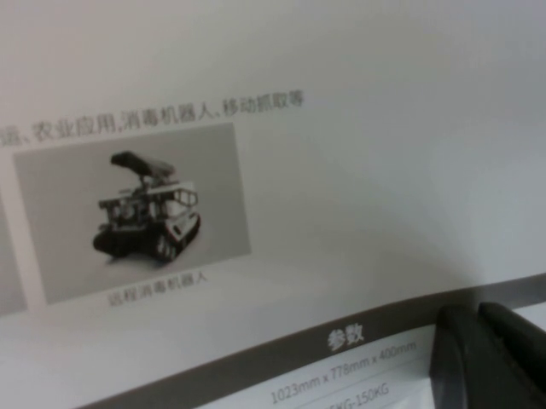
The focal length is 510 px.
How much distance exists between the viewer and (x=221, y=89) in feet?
0.299

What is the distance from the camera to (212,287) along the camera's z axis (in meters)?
0.096

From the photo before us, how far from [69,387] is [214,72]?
6.0cm

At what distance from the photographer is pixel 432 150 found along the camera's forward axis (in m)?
0.109

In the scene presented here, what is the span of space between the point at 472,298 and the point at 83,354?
82mm

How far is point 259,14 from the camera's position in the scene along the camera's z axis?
0.092 metres

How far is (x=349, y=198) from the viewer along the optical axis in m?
0.103

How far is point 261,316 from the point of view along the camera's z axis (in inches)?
3.93

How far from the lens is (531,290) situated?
12.2 centimetres

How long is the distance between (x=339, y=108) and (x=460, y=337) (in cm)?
4.8

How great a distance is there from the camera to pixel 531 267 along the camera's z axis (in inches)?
4.79

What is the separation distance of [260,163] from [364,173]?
0.073 feet

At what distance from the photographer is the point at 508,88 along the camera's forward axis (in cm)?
11.4

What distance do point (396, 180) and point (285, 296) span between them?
3.3cm

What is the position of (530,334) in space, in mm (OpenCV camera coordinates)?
(47, 22, 94)

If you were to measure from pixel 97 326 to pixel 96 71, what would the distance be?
0.043 m

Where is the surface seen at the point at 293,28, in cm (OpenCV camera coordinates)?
(0.4, -3.4, 9.5)

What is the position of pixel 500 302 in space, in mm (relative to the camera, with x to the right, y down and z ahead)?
(53, 21, 119)
